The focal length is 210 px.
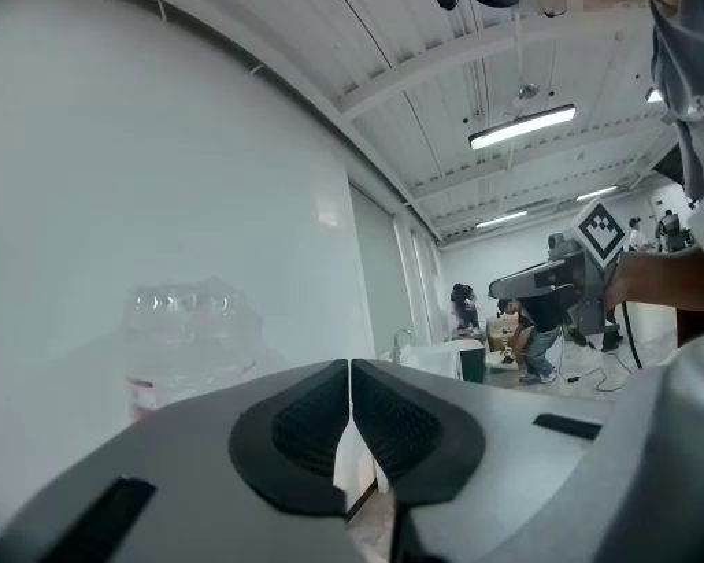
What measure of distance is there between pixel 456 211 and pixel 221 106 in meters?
4.618

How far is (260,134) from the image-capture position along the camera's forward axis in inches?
34.84

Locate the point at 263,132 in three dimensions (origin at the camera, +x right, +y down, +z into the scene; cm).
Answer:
(-48.8, -80.4, 90.6)

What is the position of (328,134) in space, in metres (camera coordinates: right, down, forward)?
(-0.211, -1.260, 1.519)

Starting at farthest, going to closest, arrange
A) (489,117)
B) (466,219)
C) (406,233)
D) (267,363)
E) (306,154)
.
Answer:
(466,219)
(406,233)
(489,117)
(306,154)
(267,363)

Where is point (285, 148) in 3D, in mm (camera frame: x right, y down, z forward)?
(-396, -776, 1040)

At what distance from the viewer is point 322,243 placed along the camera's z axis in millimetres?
1153

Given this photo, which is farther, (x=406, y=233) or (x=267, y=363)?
(x=406, y=233)

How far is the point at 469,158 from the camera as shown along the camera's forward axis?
233.6cm

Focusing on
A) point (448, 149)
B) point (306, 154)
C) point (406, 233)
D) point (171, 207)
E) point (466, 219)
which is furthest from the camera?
point (466, 219)

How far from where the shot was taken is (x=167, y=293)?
267mm

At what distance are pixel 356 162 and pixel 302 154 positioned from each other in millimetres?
930

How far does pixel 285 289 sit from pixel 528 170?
4.187 meters

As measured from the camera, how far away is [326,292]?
3.584ft

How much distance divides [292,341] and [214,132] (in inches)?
38.04

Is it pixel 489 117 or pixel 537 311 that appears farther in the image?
pixel 489 117

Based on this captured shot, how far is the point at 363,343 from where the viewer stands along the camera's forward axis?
127.5 cm

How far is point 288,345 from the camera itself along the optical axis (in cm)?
81.2

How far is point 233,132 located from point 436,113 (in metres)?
1.913

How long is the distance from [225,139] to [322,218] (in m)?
0.677

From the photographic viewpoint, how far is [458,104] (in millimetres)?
1468

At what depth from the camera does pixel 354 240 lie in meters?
1.466

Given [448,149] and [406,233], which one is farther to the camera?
[406,233]
